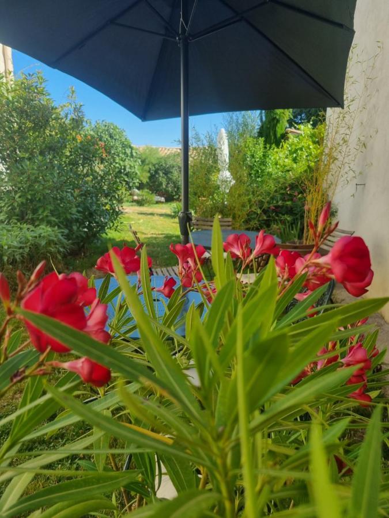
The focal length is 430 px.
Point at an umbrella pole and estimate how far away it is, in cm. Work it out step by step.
Position in the image: (184, 138)
Edges: (182, 25), (185, 244)
Apparent size = √((185 − 182)² + (244 − 25)²) = 219 px
Actual size ≈ 150.0 cm
Depth = focal length × actual size / apparent size = 430 × 150.0 / 219 = 294.5 cm
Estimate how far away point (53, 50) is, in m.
3.384
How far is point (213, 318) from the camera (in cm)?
141.8
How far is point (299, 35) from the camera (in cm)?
333.7
